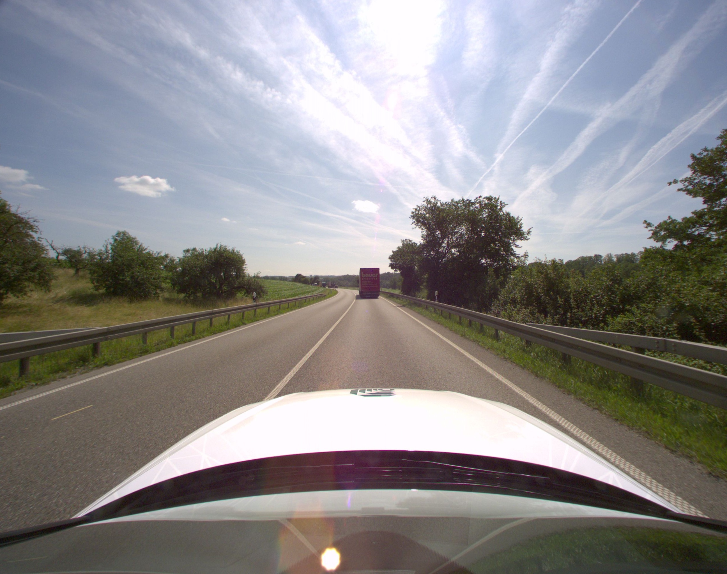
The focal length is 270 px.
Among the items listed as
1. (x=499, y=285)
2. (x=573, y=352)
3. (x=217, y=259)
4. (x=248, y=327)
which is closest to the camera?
(x=573, y=352)

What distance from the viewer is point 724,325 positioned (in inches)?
227

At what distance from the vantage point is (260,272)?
119 ft

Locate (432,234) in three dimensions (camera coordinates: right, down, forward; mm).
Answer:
(5374, -4274, 22949)

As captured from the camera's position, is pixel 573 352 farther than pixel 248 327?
No

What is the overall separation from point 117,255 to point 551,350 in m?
37.5

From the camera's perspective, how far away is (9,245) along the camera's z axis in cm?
1880

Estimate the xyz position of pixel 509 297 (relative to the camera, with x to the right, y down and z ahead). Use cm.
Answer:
(727, 61, 1402)

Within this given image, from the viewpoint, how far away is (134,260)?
1079 inches

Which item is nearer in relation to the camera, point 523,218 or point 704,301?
point 704,301

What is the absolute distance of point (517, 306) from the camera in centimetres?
1330

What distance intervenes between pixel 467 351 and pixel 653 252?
28340 mm

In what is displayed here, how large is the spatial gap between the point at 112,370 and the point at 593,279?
13651 millimetres

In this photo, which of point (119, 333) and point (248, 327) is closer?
point (119, 333)

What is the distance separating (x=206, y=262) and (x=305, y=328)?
2574cm

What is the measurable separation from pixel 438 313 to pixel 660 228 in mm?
23494

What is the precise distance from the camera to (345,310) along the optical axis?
17756 mm

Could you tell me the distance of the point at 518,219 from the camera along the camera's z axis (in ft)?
66.9

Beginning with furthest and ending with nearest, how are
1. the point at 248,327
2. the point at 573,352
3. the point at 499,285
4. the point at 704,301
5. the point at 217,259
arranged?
the point at 217,259 → the point at 499,285 → the point at 248,327 → the point at 704,301 → the point at 573,352

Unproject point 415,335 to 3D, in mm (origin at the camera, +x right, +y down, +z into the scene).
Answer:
(1471, 1524, 8458)

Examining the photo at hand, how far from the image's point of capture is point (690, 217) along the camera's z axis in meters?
22.0

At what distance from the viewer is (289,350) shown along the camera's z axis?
21.8 feet

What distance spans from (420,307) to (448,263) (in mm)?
7474
